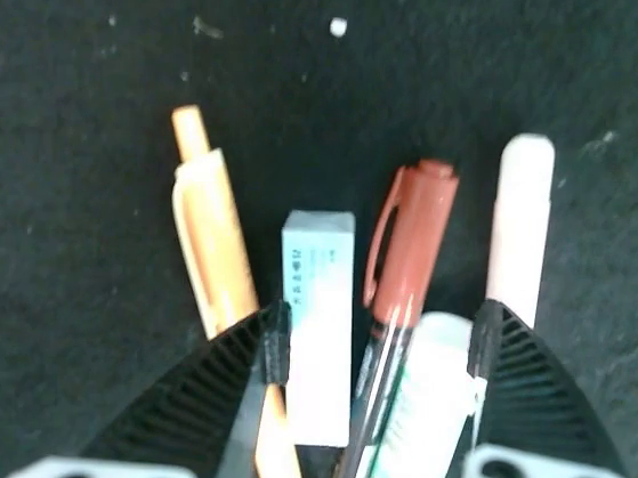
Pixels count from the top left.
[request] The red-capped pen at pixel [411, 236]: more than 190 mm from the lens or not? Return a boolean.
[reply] False
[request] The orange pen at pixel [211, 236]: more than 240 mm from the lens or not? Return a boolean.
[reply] False
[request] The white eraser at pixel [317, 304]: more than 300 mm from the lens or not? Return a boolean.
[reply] False
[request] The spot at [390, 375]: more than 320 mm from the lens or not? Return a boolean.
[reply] False
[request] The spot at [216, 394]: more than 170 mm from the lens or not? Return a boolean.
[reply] False
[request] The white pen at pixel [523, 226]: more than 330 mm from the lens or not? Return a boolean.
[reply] False
